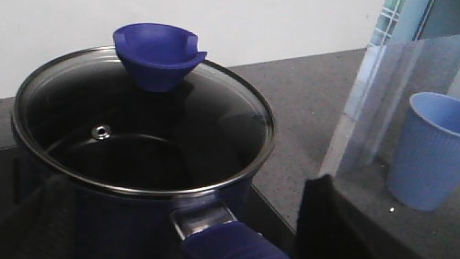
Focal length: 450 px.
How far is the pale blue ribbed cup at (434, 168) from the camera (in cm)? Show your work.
True size ≈ 12.0 cm
Opposite edges: (423, 209), (454, 98)
Size in the image = √((454 - 423)² + (209 - 98)²) = 115 px
Distance = focal length × true size / size in the image = 450 × 12.0 / 115 = 47.0 cm
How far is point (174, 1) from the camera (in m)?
0.580
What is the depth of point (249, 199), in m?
0.441
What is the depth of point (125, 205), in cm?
23.2
